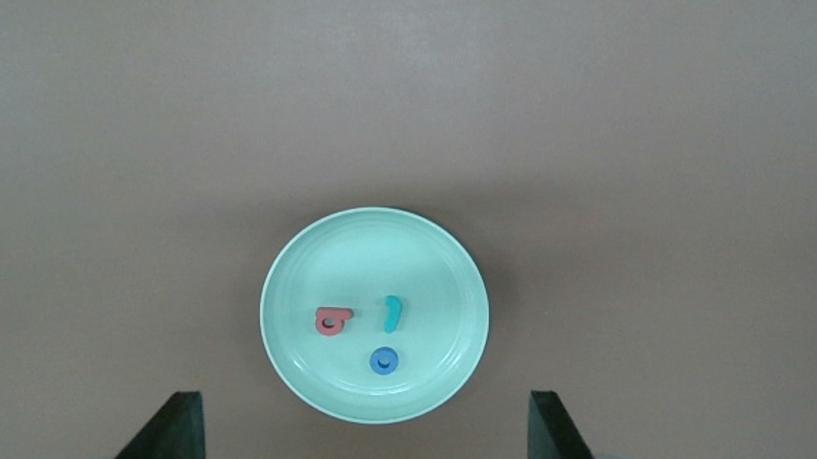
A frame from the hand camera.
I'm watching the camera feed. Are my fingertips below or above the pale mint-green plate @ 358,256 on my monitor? below
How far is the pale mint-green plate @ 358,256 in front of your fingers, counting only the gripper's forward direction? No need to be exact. 32cm
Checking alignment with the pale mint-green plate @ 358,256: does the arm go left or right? left
